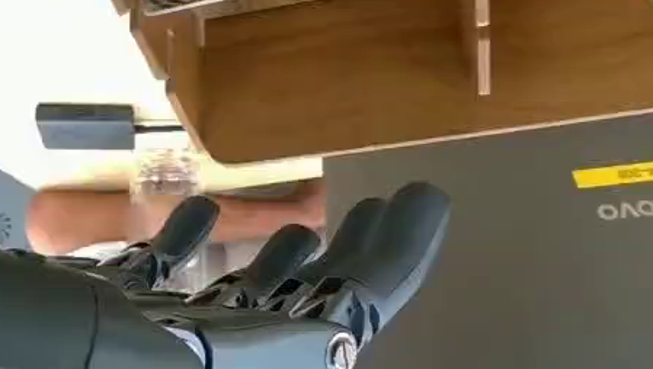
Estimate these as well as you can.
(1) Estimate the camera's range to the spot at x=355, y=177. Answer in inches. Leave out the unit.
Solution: 15.3
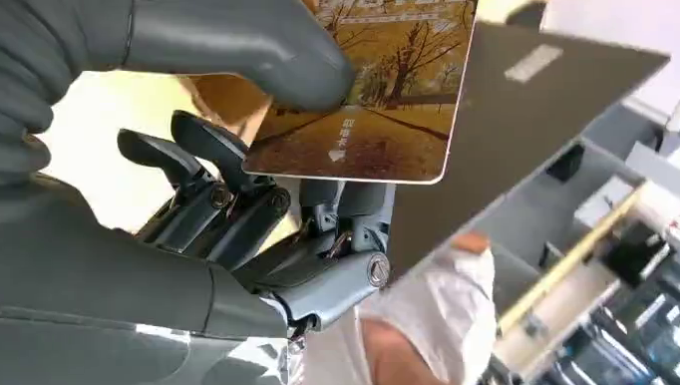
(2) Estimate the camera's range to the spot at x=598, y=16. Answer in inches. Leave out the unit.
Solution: 23.6
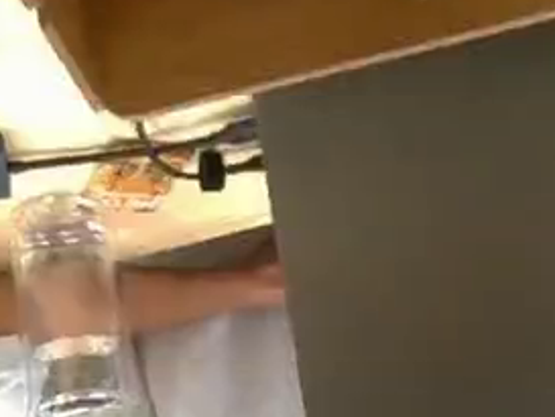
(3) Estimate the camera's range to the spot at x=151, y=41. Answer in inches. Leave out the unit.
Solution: 10.5
